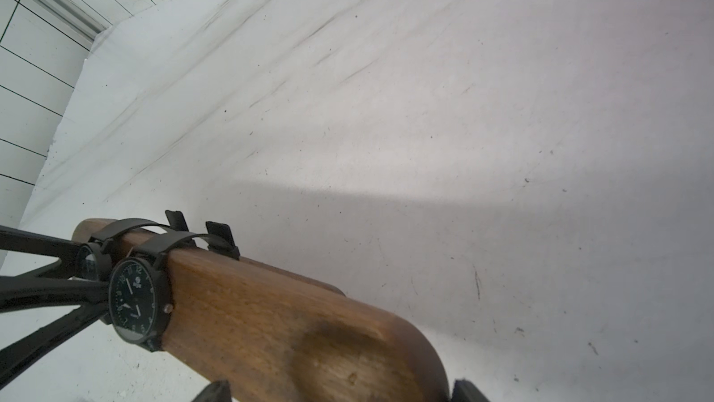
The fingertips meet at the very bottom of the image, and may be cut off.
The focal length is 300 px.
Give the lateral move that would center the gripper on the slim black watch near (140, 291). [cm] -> 9.9 centimeters left
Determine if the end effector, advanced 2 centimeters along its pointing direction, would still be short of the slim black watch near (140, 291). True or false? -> true
